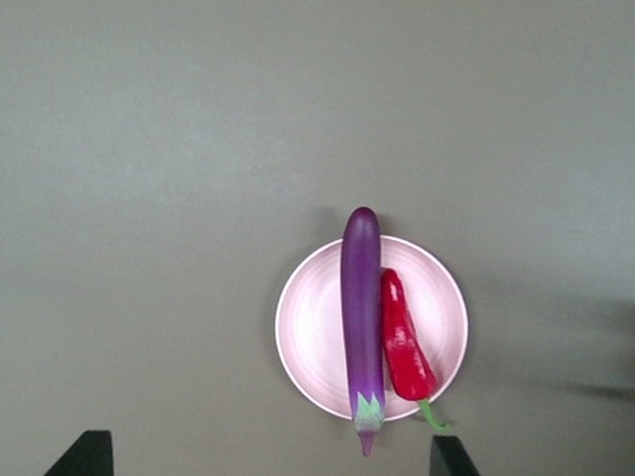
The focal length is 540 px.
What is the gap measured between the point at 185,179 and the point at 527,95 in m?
0.37

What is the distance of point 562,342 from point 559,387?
50mm

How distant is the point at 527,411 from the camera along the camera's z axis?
574 millimetres

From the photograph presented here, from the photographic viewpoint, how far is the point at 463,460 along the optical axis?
131 millimetres

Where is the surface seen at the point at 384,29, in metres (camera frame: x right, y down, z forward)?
(0.069, -0.216, 0.569)

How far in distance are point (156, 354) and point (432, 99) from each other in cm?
41.0

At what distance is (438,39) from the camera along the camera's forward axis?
1.857 feet

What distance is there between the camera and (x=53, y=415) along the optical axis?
0.61 m

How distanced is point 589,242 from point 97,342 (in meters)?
0.55

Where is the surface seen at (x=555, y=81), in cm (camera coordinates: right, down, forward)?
(24.2, -16.0, 56.0)

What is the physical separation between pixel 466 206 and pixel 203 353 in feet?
1.08

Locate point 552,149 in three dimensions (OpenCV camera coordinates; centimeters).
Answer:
(24.2, -9.1, 56.2)

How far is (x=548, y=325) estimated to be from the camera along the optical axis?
56.9 cm

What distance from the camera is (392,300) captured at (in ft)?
1.77

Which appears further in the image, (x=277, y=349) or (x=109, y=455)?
(x=277, y=349)

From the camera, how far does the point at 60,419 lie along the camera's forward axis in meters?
0.61

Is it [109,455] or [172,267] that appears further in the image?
[172,267]

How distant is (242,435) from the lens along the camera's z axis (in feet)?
1.96

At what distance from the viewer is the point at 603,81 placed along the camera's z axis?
557mm

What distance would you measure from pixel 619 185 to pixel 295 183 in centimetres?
33.4
